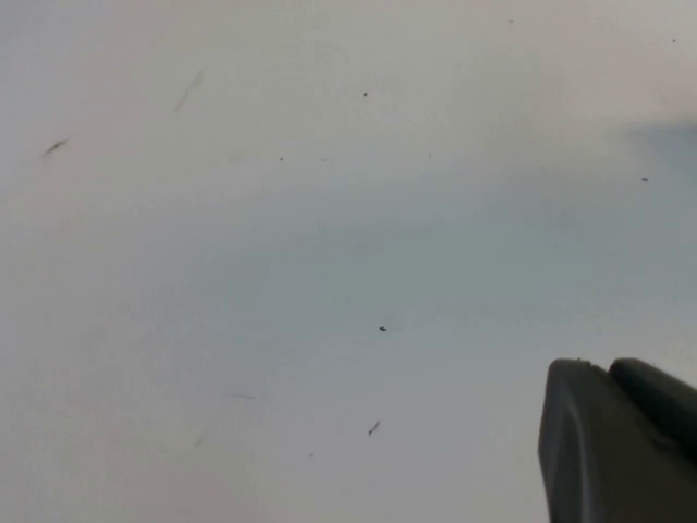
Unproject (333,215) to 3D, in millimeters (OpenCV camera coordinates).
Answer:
(-4, -23, 274)

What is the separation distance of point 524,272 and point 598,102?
0.349 ft

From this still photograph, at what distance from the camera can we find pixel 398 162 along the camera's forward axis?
290mm

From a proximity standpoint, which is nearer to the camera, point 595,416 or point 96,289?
point 595,416

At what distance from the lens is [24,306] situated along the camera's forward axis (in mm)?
264

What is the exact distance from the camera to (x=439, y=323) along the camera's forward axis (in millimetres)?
235

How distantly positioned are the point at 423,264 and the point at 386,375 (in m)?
0.050

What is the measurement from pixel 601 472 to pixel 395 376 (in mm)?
149

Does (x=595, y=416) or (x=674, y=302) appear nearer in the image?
(x=595, y=416)

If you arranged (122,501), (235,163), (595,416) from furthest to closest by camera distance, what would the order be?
(235,163) > (122,501) > (595,416)

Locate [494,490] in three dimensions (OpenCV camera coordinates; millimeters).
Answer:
(45, 66, 197)

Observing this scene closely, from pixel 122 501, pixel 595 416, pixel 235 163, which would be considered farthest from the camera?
pixel 235 163

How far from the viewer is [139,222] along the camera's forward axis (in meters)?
0.287

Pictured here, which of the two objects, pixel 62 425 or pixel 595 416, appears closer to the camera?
pixel 595 416

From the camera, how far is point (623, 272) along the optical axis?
23.8 centimetres

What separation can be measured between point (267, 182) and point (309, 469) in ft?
0.442

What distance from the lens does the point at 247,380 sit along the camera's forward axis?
0.230 metres

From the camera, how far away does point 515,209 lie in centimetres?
26.3

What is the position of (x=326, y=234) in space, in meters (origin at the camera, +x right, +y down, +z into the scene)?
(-0.007, -0.015, 0.268)

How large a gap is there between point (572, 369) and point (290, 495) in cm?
12.4

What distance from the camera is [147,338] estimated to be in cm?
24.7

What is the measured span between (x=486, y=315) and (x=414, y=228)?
0.050 metres

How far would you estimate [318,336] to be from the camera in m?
0.237
